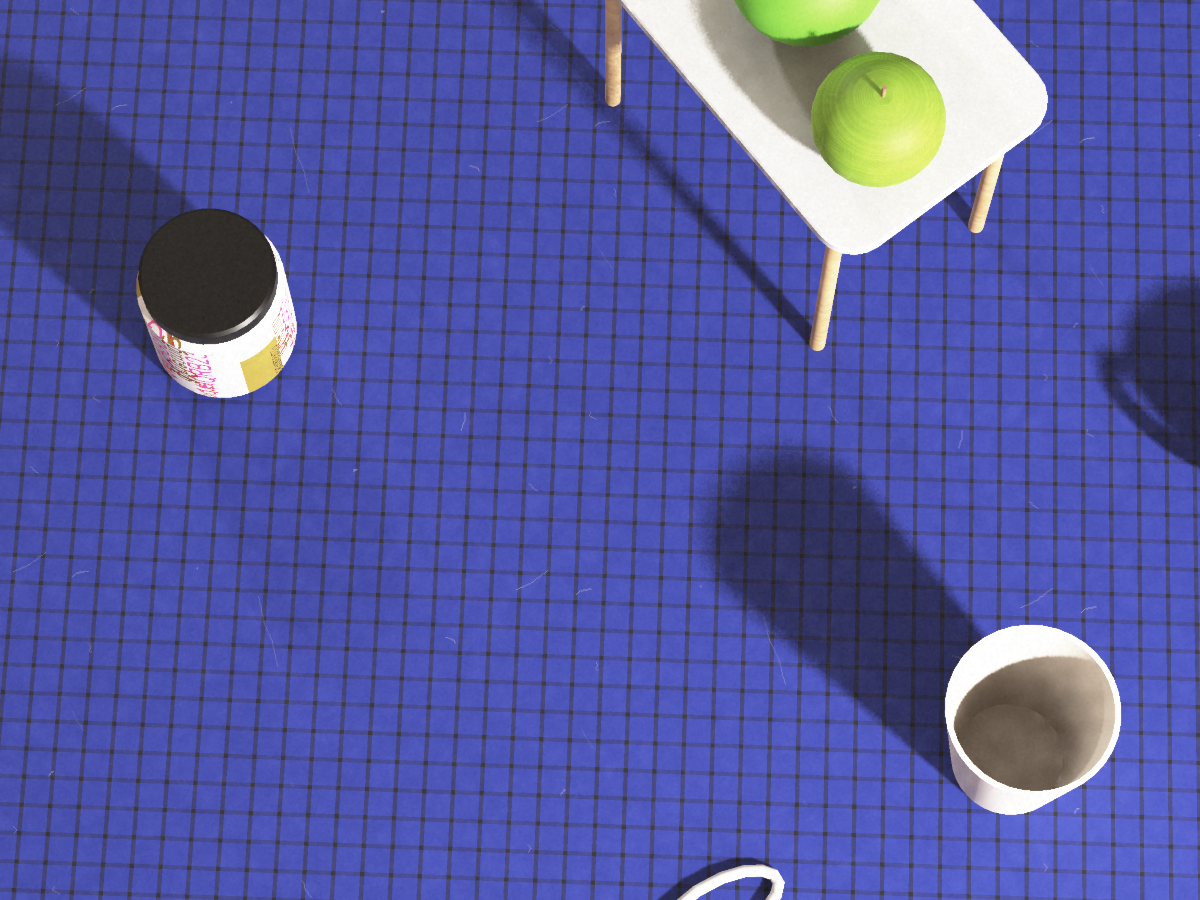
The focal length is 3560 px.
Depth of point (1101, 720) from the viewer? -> 1.88 m.
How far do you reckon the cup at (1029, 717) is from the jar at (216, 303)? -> 0.50 m.
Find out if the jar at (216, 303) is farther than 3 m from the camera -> No.
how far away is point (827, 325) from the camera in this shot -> 1.99 m.
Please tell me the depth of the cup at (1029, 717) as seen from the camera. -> 1.96 m.
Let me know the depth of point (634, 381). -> 2.03 m.
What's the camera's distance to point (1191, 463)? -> 2.01 m.
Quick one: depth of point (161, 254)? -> 1.94 m.
